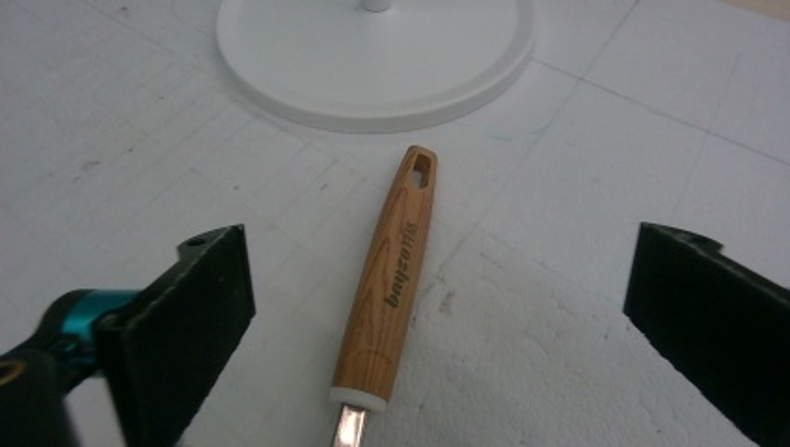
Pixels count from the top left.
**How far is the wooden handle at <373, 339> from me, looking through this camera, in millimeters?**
140 mm

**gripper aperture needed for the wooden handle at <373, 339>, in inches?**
0.8 in

